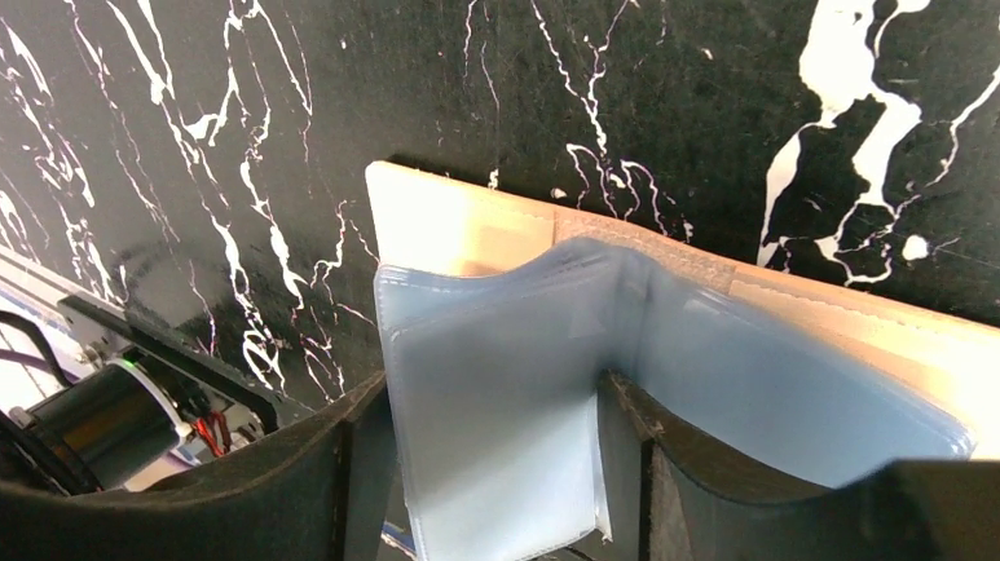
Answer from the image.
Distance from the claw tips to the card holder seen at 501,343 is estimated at 31mm.
